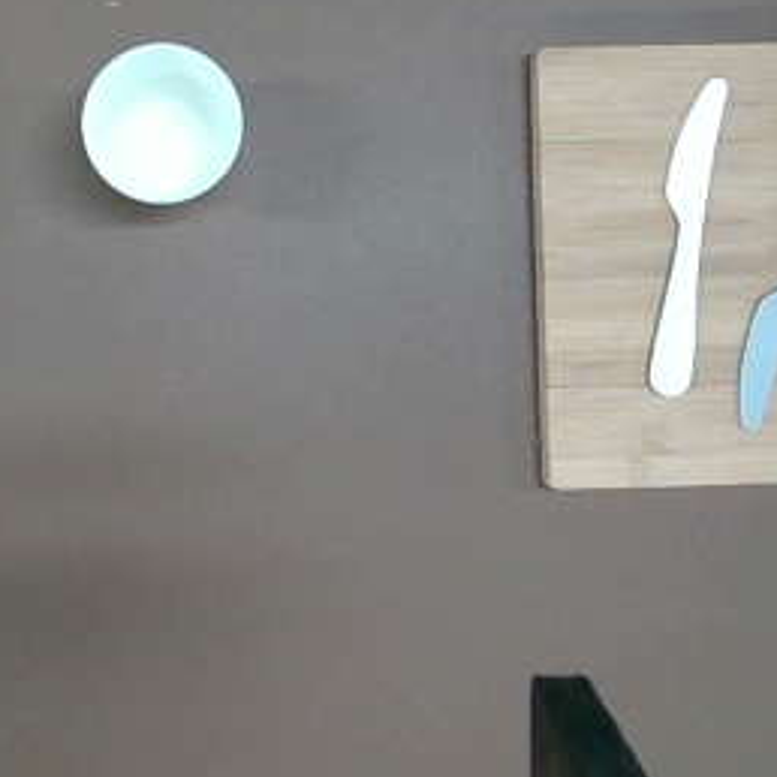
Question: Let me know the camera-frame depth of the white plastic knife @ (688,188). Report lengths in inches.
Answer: 24.7 inches

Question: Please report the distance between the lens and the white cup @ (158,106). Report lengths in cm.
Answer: 57.8 centimetres

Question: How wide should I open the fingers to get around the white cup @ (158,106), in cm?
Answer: 7.7 centimetres

